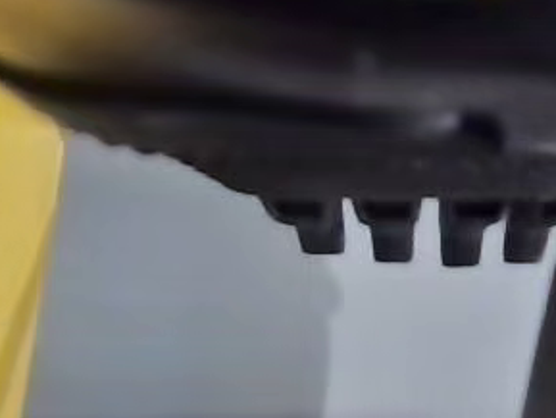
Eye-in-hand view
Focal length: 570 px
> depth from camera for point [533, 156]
Maybe 5.8 cm.
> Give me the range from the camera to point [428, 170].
Its depth is about 6.7 cm.
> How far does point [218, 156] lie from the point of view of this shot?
I'd estimate 6.9 cm.
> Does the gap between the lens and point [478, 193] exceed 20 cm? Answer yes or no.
no
